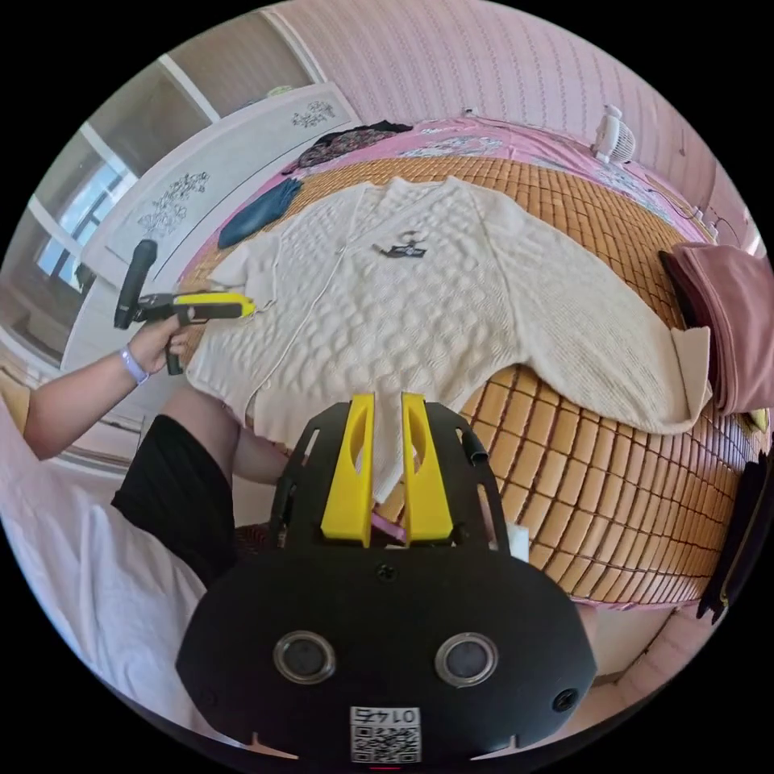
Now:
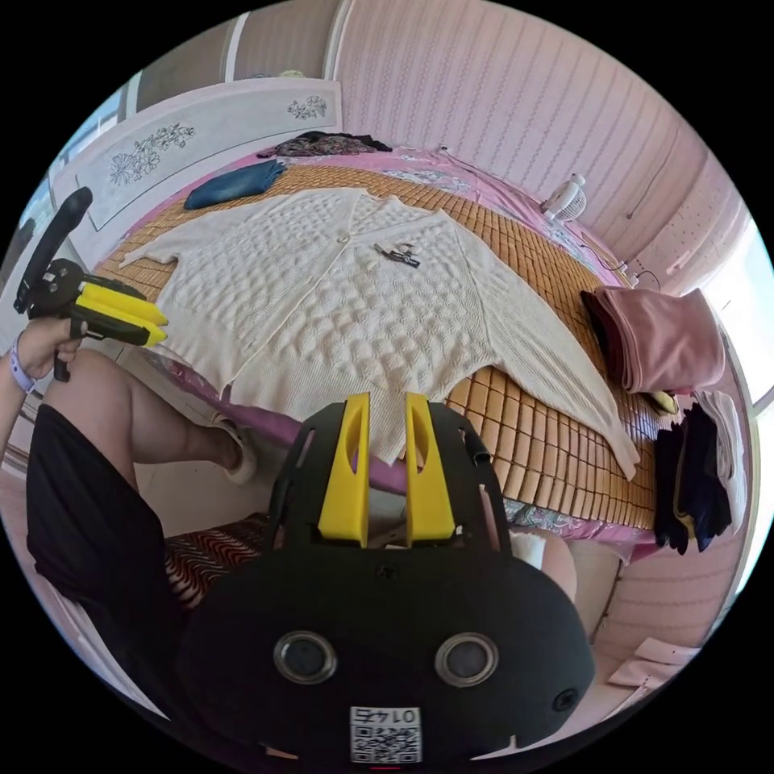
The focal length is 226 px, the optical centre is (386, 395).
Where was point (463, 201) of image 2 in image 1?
[491, 162]
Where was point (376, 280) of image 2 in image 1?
[372, 286]
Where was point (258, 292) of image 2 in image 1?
[269, 328]
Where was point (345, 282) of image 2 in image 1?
[345, 298]
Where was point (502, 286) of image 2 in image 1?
[539, 252]
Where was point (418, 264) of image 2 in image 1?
[423, 252]
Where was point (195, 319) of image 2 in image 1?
[226, 362]
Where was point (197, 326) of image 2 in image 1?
[228, 368]
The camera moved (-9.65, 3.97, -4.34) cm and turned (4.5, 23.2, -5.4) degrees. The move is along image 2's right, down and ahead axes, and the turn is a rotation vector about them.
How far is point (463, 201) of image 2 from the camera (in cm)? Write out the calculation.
Match in image 1: (491, 162)
Lens distortion: too large to triangulate
Depth ≈ 54.8 cm
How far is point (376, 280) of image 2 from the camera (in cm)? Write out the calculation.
Match in image 1: (372, 286)
Lens distortion: too large to triangulate
Depth ≈ 29.7 cm
